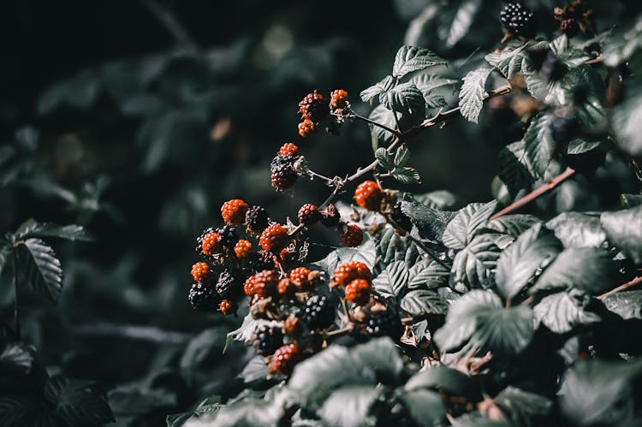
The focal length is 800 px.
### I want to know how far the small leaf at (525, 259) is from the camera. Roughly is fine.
0.38 metres.

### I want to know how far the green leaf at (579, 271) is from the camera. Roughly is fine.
0.37 metres.

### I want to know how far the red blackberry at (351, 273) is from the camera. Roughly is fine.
0.40 metres.

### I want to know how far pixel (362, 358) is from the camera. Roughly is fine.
0.36 metres.

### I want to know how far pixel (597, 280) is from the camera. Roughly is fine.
0.36 metres.

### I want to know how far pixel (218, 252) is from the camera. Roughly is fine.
0.45 metres.

